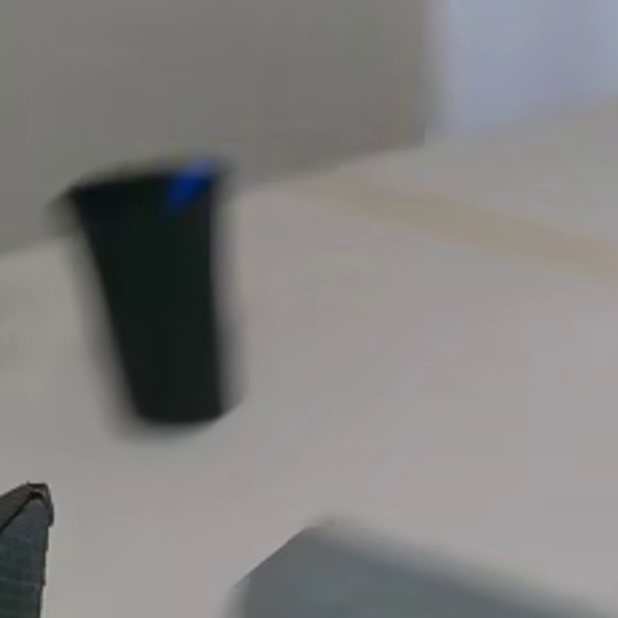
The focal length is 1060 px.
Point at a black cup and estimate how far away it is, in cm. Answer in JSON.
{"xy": [146, 221], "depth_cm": 48.0}
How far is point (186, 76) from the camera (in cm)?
137.3
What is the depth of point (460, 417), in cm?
50.8
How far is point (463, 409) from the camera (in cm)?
51.6
